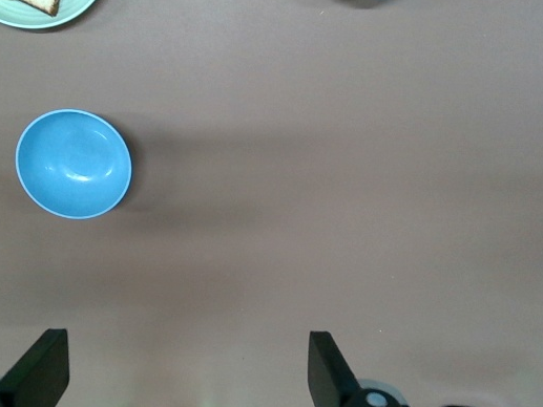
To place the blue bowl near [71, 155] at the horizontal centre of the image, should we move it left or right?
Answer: Right
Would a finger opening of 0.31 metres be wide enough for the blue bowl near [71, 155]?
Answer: Yes
